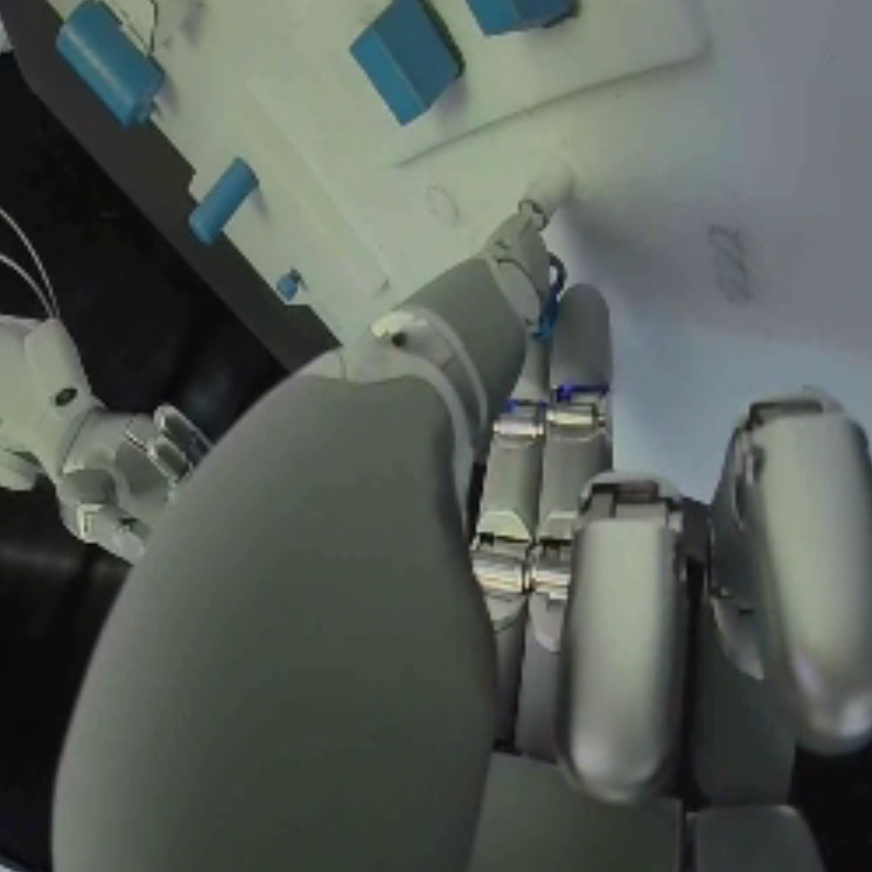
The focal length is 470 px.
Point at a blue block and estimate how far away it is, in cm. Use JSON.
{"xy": [404, 50], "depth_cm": 9.2}
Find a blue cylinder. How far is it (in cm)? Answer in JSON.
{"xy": [236, 187], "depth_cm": 20.5}
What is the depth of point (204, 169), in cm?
24.6
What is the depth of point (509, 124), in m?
0.116
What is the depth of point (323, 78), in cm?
13.6
